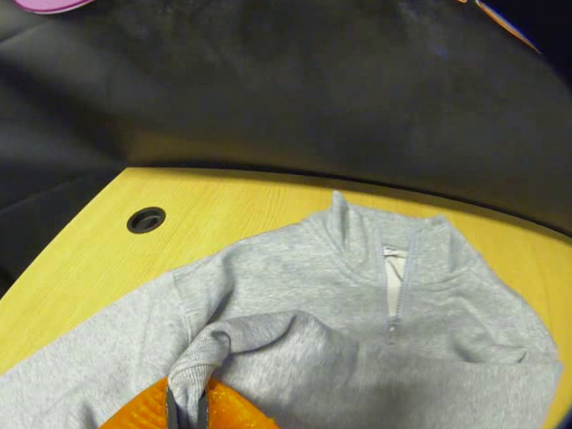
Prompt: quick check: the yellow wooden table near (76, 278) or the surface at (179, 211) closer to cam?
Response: The yellow wooden table near (76, 278)

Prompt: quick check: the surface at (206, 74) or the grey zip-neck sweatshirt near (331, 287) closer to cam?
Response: The grey zip-neck sweatshirt near (331, 287)

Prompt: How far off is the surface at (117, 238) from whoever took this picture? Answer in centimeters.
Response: About 31.7 centimeters

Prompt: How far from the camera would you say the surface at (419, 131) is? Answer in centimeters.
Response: About 32.2 centimeters

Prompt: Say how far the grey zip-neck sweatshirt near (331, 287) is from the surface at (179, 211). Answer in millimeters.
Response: About 220 millimeters

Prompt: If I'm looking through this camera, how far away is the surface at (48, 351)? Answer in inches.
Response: About 6.7 inches

